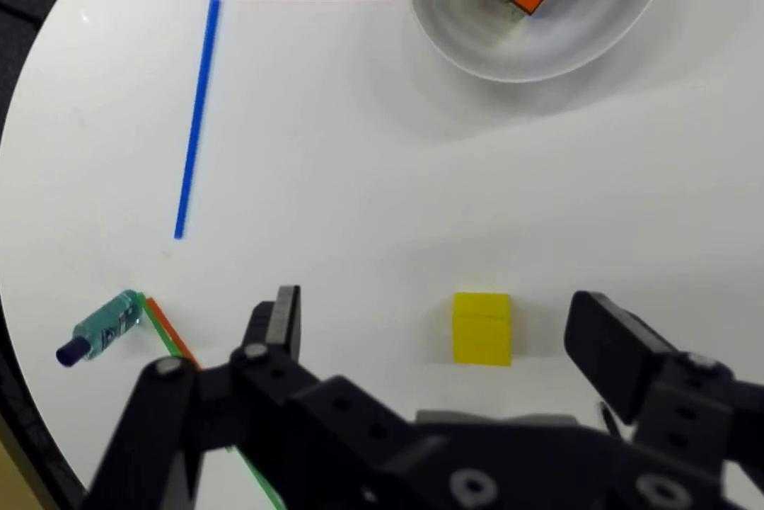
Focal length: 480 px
1. Determine the physical width of the yellow block. Give it in inches. Answer in JSON.
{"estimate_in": 2.0}
2. What distance is the yellow block from the camera at? Give it in inches. Answer in JSON.
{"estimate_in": 17.1}
